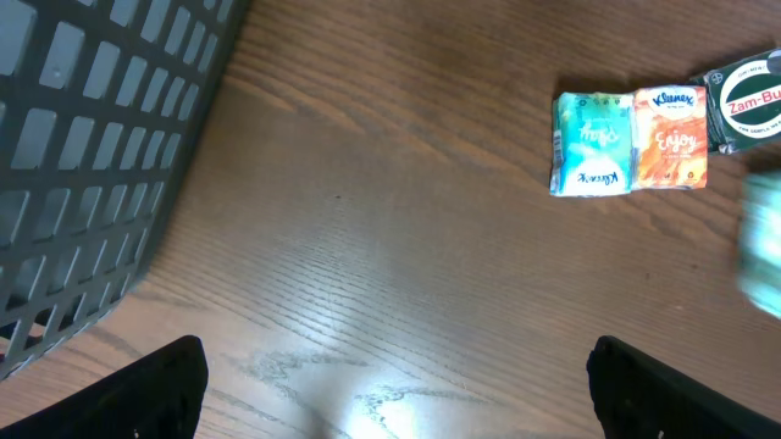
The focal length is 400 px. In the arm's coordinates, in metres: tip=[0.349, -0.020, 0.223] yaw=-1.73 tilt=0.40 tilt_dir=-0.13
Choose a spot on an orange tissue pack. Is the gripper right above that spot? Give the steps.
Orange tissue pack: pixel (670, 138)
Where the gripper would land: (395, 245)
Error right in the image ≈ 0.196 m
Error up in the image ≈ 0.085 m
Image right, in the arm's axes = (cos(yaw), sin(yaw)) = (cos(-1.73), sin(-1.73)) = (-0.159, -0.987)
Image up, in the arm's axes = (-sin(yaw), cos(yaw)) = (0.987, -0.159)
Move = error right * image right + error up * image up = 0.196 * (-0.159, -0.987) + 0.085 * (0.987, -0.159) = (0.053, -0.207) m
New position = tip + move = (0.349, -0.020) + (0.053, -0.207) = (0.402, -0.227) m
Distance to move = sqrt(0.053^2 + (-0.207)^2) = 0.214 m
Lined up (within 0.02 m)? 0.214 >= 0.02, so no
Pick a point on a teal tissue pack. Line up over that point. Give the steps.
Teal tissue pack: pixel (593, 144)
Where the gripper would land: (395, 245)
Error right in the image ≈ 0.141 m
Error up in the image ≈ 0.079 m
Image right, in the arm's axes = (cos(yaw), sin(yaw)) = (cos(-1.73), sin(-1.73)) = (-0.159, -0.987)
Image up, in the arm's axes = (-sin(yaw), cos(yaw)) = (0.987, -0.159)
Move = error right * image right + error up * image up = 0.141 * (-0.159, -0.987) + 0.079 * (0.987, -0.159) = (0.056, -0.152) m
New position = tip + move = (0.349, -0.020) + (0.056, -0.152) = (0.405, -0.172) m
Distance to move = sqrt(0.056^2 + (-0.152)^2) = 0.162 m
Lined up already (within 0.02 m)? 0.162 >= 0.02, so no
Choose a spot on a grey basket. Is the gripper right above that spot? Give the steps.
Grey basket: pixel (99, 145)
Where the gripper would land: (395, 245)
Error right in the image ≈ -0.149 m
Error up in the image ≈ 0.063 m
Image right, in the arm's axes = (cos(yaw), sin(yaw)) = (cos(-1.73), sin(-1.73)) = (-0.159, -0.987)
Image up, in the arm's axes = (-sin(yaw), cos(yaw)) = (0.987, -0.159)
Move = error right * image right + error up * image up = -0.149 * (-0.159, -0.987) + 0.063 * (0.987, -0.159) = (0.086, 0.137) m
New position = tip + move = (0.349, -0.020) + (0.086, 0.137) = (0.435, 0.117) m
Distance to move = sqrt(0.086^2 + 0.137^2) = 0.162 m
Lined up (within 0.02 m)? 0.162 >= 0.02, so no
